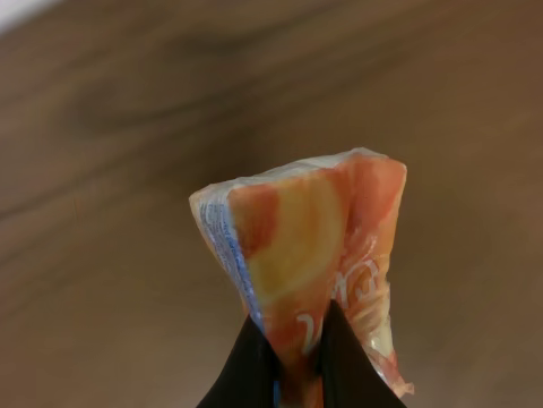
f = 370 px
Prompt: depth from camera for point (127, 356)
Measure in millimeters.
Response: 205 millimeters

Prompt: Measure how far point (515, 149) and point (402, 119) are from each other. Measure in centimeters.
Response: 8 centimeters

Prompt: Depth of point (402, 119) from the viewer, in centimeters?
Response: 23 centimeters

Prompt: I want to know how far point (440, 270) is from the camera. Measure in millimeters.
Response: 217 millimeters

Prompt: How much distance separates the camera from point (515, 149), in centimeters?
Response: 23 centimeters

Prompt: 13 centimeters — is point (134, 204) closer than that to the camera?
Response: No

